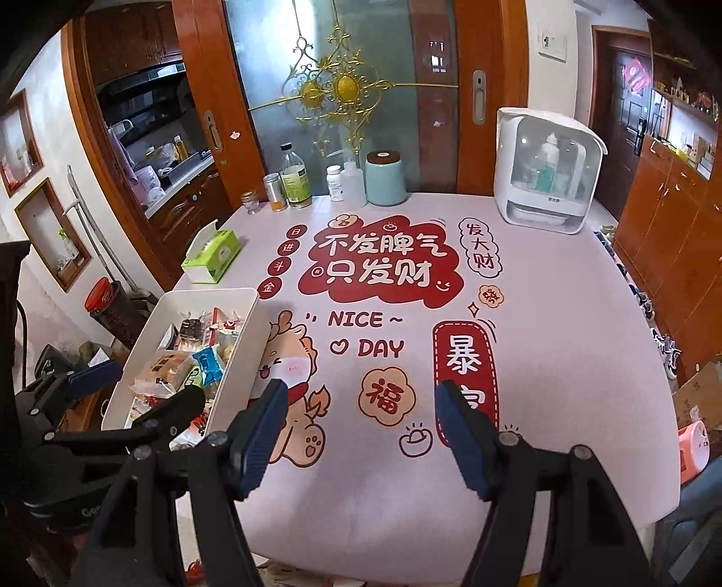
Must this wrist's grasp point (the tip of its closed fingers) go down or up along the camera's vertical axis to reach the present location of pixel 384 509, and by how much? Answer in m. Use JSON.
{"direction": "down", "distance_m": 0.203}

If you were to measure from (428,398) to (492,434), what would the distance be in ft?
0.982

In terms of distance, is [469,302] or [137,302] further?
[137,302]

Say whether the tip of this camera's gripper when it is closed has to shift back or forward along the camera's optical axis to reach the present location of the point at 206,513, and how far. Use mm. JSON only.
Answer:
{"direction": "back", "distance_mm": 84}

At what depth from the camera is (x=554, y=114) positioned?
38.7cm

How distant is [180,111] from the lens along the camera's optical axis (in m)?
1.484

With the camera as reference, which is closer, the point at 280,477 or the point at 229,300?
the point at 280,477

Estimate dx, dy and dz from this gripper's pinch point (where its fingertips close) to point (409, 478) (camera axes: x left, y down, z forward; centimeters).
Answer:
(-5.8, 17.1, 16.4)

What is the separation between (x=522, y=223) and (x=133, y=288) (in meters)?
1.901

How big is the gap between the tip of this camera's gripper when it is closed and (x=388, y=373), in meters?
0.273

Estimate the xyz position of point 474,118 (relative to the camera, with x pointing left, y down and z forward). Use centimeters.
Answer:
(-30.0, -51.0, 55.7)

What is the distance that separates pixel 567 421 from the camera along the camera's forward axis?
0.296m

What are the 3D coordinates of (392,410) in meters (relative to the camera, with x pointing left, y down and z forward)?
(-0.041, 0.136, 0.357)

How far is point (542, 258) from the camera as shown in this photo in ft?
1.687

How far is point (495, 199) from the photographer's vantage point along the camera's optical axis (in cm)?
68.6

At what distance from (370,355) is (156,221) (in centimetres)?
143.5

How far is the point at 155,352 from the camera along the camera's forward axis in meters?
0.419

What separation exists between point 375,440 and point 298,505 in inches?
5.34

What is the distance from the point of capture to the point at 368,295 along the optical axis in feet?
1.639

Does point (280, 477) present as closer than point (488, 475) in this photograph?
No

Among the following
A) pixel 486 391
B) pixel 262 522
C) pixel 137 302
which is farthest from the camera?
pixel 137 302

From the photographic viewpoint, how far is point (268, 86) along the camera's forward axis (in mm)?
556

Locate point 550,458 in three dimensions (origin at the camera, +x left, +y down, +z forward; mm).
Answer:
(-62, 48, 65)

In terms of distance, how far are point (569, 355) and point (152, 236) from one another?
162.2 cm

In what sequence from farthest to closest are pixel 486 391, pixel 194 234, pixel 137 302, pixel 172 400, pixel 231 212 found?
1. pixel 231 212
2. pixel 194 234
3. pixel 137 302
4. pixel 486 391
5. pixel 172 400

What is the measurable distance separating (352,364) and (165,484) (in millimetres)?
361

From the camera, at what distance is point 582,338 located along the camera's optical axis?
375 mm
